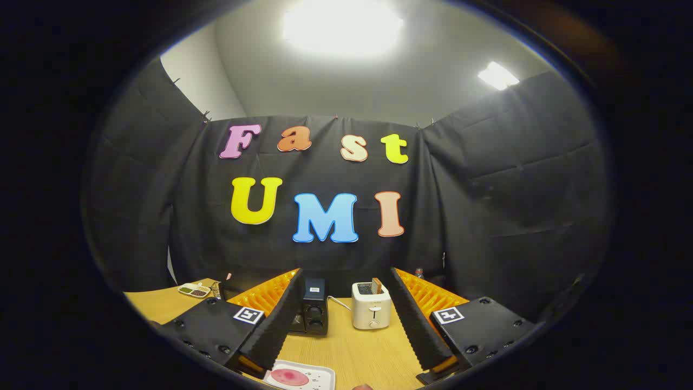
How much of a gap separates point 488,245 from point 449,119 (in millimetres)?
933

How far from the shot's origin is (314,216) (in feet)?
3.058

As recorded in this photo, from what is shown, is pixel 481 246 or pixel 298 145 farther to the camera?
pixel 298 145

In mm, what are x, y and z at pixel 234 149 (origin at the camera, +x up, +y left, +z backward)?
(381, 809, -957)

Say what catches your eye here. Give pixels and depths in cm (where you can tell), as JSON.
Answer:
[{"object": "white plate", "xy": [322, 378]}, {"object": "small dish", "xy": [194, 290]}, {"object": "black toaster oven", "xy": [311, 313], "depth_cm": 37.5}, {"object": "wooden table", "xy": [357, 352]}, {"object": "white toaster", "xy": [371, 306], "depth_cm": 43.3}]

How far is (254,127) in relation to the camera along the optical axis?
103.2cm

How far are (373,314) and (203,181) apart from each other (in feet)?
4.146

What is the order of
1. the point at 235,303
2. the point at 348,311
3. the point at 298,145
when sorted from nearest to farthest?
the point at 235,303 → the point at 348,311 → the point at 298,145

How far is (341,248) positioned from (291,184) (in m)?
0.503

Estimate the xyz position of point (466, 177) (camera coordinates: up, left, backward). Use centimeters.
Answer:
(12.4, -64.1, -80.8)

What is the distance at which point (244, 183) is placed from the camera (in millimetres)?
912

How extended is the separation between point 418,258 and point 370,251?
302mm

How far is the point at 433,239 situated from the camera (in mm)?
912

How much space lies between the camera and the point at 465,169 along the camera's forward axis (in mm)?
813

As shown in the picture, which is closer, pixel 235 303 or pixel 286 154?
pixel 235 303

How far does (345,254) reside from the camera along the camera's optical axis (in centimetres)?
90.0

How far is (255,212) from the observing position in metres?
0.877
